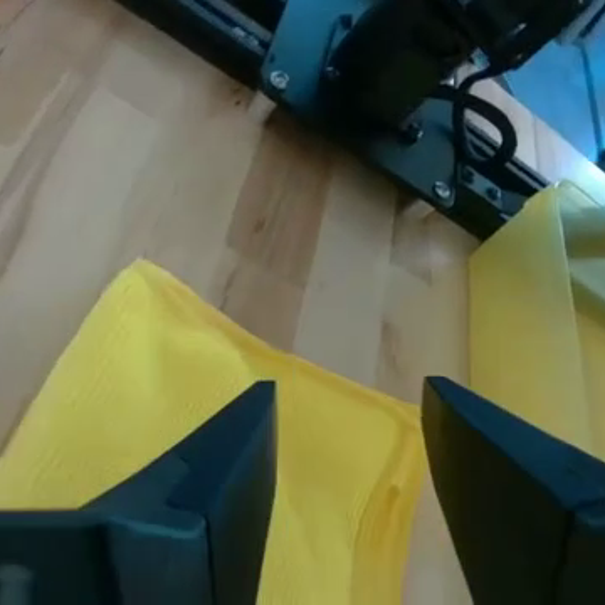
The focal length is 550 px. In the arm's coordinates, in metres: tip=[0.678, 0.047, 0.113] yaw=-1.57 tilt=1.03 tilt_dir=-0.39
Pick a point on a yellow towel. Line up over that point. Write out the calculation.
Yellow towel: pixel (160, 360)
Going straight down, the gripper lands at: (175, 501)
Offset right in the picture: about -0.013 m
Offset up in the picture: about 0.047 m
Picture right, in the arm's axes = (cos(yaw), sin(yaw)) = (cos(-1.57), sin(-1.57)) = (0.001, -1.000)
Picture up, in the arm's axes = (-sin(yaw), cos(yaw)) = (1.000, 0.001)
Move = offset right * picture right + offset up * picture up = -0.013 * (0.001, -1.000) + 0.047 * (1.000, 0.001) = (0.047, 0.013) m
Goal = tip + move = (0.678, 0.047) + (0.047, 0.013) = (0.725, 0.060) m
Distance to move = sqrt(0.047^2 + 0.013^2) = 0.049 m
Lined up already (within 0.02 m)? 0.049 >= 0.02, so no
